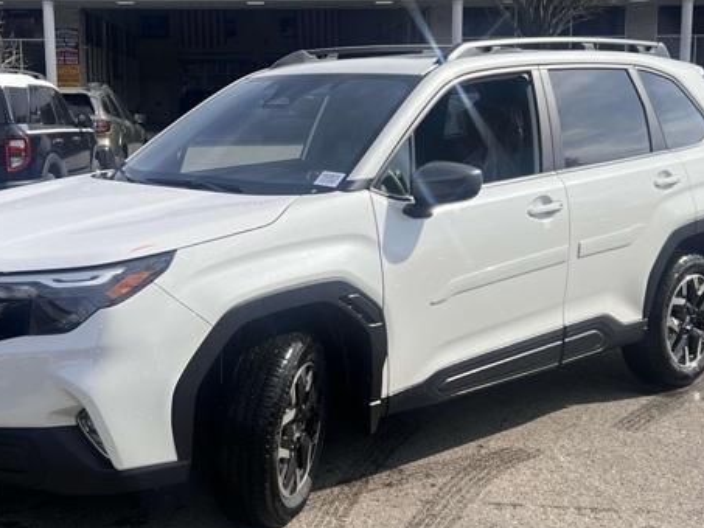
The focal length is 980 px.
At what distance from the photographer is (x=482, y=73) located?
460 cm

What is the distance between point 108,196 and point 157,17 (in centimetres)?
3835

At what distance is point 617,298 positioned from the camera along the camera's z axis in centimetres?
510

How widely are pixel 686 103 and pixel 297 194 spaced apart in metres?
2.91

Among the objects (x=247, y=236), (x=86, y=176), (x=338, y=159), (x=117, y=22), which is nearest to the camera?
(x=247, y=236)

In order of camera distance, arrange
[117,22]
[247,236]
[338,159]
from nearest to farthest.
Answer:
1. [247,236]
2. [338,159]
3. [117,22]

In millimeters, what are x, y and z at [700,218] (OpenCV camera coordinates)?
(1904, -251, 5467)

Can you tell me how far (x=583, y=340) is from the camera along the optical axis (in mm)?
4928

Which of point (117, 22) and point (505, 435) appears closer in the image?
point (505, 435)

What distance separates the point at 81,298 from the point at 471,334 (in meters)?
1.82

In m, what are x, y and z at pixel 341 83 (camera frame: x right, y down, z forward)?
(-0.05, -0.85, 4.64)

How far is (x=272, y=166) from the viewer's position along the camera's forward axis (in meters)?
4.45

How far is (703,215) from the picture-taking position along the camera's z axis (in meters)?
5.49

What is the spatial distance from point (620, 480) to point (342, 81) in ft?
7.24

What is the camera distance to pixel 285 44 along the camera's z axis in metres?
40.6

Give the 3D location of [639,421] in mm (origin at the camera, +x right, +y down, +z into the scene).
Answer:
(1487, 817, 5149)

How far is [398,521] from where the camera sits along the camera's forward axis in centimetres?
390

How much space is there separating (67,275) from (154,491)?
1307 mm

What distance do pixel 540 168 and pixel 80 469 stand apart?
8.52 feet

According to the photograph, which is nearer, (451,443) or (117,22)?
(451,443)

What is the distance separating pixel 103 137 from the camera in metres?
14.1

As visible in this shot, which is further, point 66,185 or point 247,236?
point 66,185

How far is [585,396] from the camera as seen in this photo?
18.3ft
